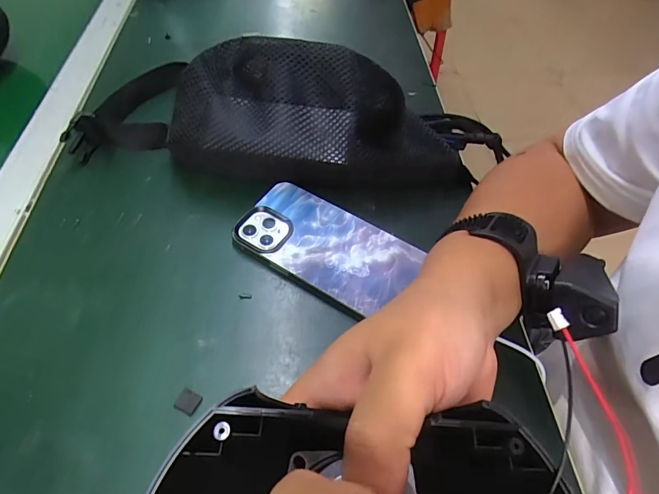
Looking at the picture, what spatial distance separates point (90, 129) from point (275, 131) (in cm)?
19.7

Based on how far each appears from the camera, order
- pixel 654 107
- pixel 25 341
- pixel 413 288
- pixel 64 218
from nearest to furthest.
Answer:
pixel 413 288 < pixel 654 107 < pixel 25 341 < pixel 64 218

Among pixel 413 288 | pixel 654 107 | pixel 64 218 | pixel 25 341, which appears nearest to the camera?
pixel 413 288

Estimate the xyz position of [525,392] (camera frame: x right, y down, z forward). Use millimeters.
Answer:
(140, 104, 275)

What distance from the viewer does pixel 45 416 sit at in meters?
0.238

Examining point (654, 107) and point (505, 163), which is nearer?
point (654, 107)

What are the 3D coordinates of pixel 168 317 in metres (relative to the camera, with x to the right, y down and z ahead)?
(-0.117, 0.051, 0.281)

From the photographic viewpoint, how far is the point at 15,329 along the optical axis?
0.878 ft

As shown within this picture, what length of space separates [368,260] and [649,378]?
18.4 centimetres

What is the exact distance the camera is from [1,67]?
459mm

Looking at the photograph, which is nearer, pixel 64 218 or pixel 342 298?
pixel 342 298

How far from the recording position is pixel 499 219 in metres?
0.242

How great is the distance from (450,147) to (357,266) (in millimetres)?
156

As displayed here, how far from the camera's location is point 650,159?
24.7cm

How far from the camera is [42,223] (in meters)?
0.319

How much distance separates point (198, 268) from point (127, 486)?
0.483 ft

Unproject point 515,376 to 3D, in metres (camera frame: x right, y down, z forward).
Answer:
(0.135, 0.094, 0.280)

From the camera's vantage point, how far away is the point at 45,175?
34.1 cm

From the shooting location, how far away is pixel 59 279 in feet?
0.960

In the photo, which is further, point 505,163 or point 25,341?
point 505,163

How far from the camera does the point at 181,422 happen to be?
0.242 metres

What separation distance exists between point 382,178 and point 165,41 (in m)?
0.342

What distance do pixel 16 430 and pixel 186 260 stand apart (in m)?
0.146
